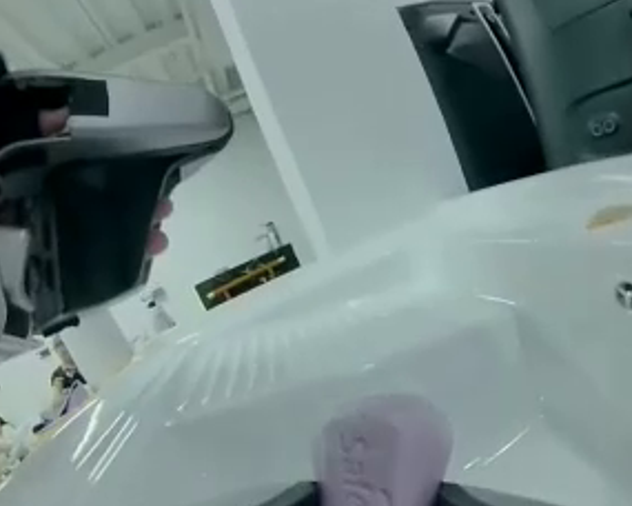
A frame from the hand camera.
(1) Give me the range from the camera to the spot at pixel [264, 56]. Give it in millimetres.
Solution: roughly 446 millimeters
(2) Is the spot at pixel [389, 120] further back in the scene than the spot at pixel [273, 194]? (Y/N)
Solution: N
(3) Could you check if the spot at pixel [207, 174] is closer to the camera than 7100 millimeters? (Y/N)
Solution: Y
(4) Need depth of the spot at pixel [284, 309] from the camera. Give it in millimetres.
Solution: roughly 389 millimeters
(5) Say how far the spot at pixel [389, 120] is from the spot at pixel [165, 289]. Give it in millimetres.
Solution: roughly 3968 millimeters
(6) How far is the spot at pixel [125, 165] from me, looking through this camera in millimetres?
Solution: roughly 152 millimeters
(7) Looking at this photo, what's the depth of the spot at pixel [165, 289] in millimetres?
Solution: roughly 3913 millimeters
